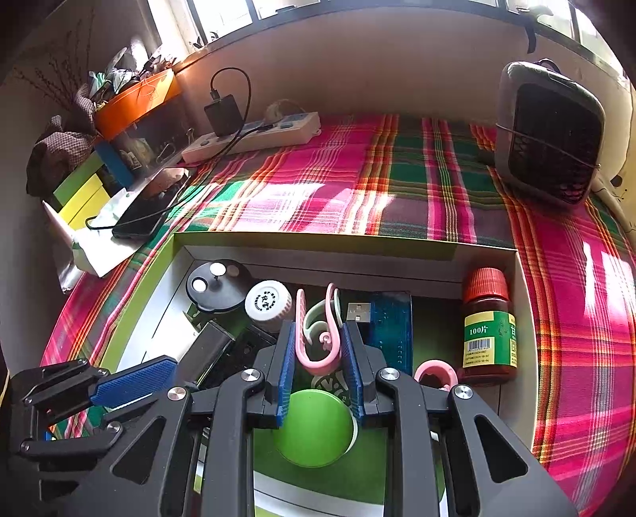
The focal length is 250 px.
From the lens, the surface at x=395, y=329 is about 114 millimetres away.
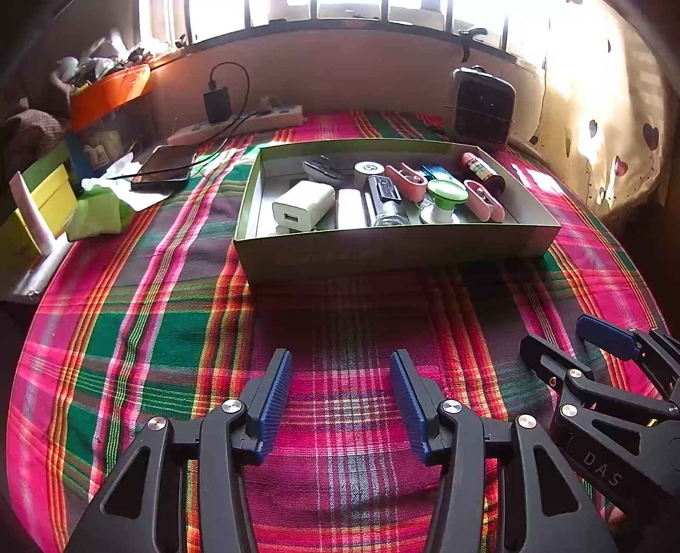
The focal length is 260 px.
From the lens, the surface at x=276, y=133 is about 353 millimetres away.
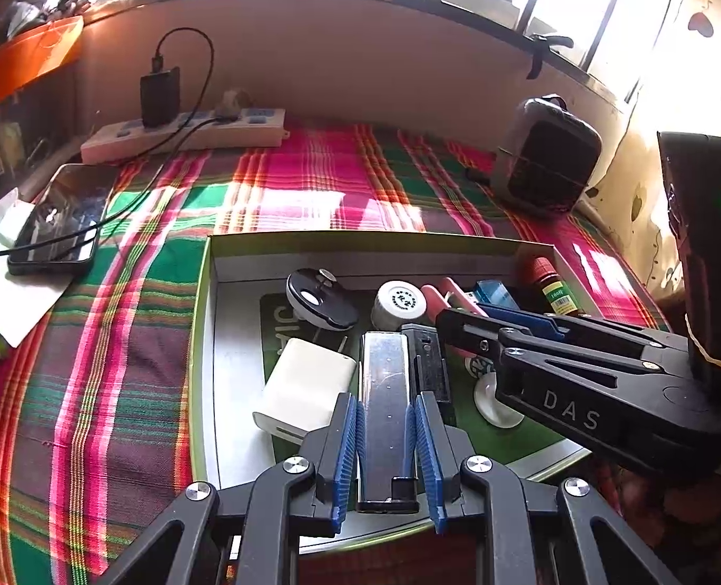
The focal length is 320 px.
From the lens, the surface at x=282, y=396 is about 120 millimetres away.
